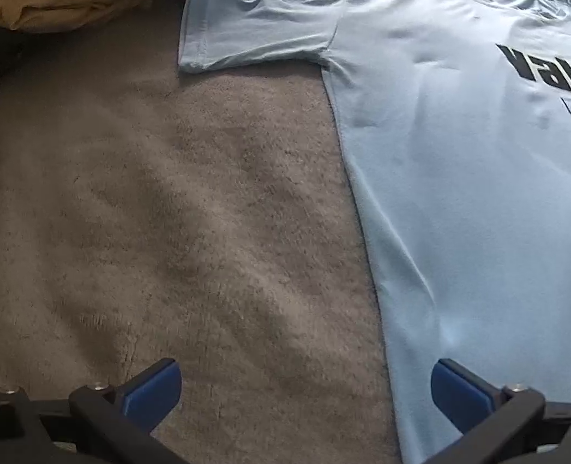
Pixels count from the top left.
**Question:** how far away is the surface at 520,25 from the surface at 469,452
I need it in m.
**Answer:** 0.426

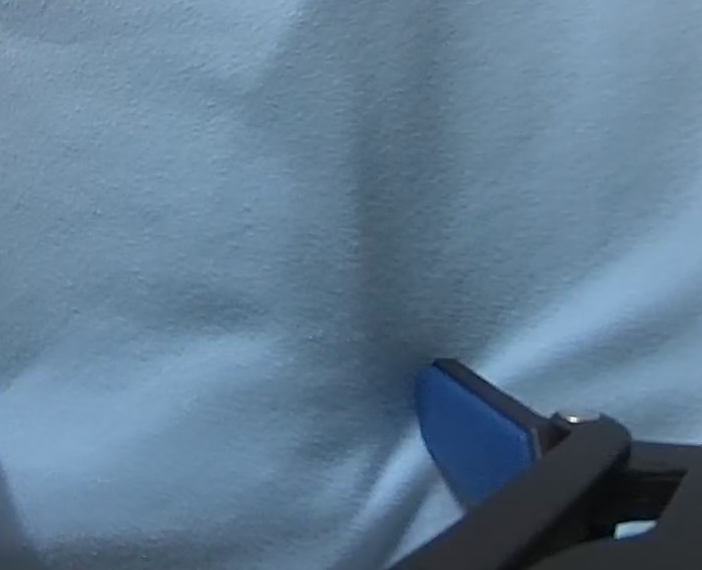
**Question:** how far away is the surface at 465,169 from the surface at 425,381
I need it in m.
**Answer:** 0.045

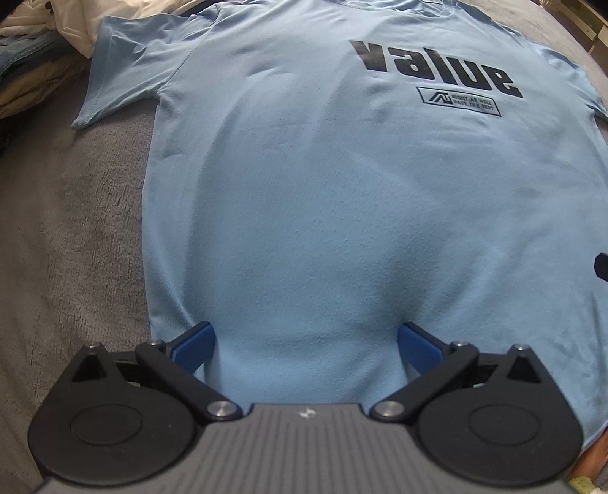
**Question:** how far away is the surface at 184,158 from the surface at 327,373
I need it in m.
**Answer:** 0.151

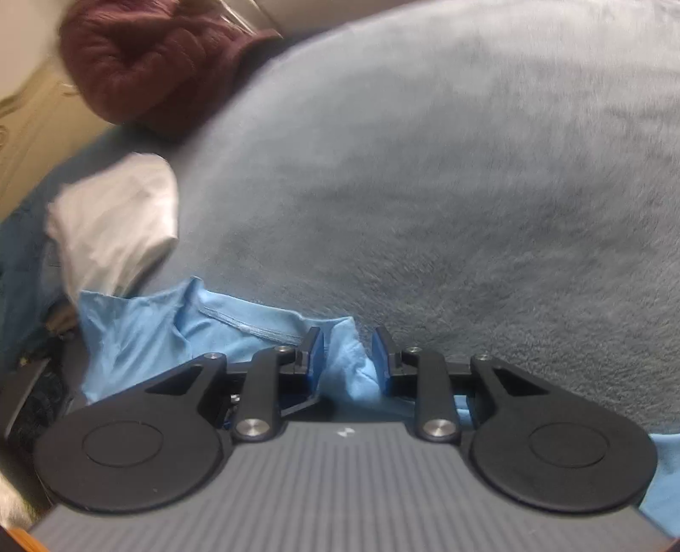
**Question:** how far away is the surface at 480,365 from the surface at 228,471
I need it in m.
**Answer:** 0.072

